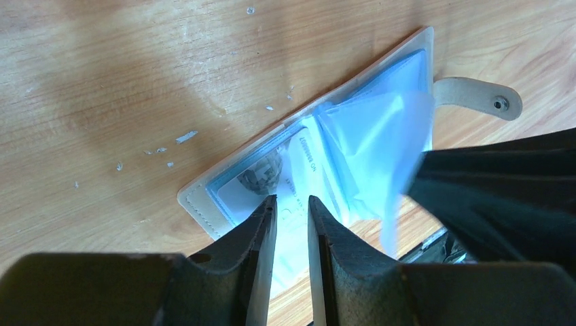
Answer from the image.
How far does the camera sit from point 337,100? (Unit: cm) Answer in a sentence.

In this image, the depth of point 337,100 is roughly 14.7 cm.

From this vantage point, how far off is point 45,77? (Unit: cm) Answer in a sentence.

From the viewpoint of this photo, point 45,77 is 8.5 cm away.

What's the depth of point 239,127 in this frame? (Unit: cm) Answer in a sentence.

The estimated depth of point 239,127 from the camera is 12.8 cm.

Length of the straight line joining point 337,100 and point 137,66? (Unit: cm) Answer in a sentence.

The direct distance between point 337,100 and point 137,66 works out to 8.9 cm.

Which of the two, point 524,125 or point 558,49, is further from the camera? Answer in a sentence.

Measured from the camera, the farther of point 524,125 and point 558,49 is point 524,125.

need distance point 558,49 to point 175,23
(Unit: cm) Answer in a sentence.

The actual distance between point 558,49 and point 175,23 is close to 34.1 cm.

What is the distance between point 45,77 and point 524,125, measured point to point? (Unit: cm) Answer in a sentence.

The Euclidean distance from point 45,77 to point 524,125 measures 40.3 cm.

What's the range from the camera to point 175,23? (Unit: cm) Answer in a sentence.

Point 175,23 sits 9.7 cm from the camera.

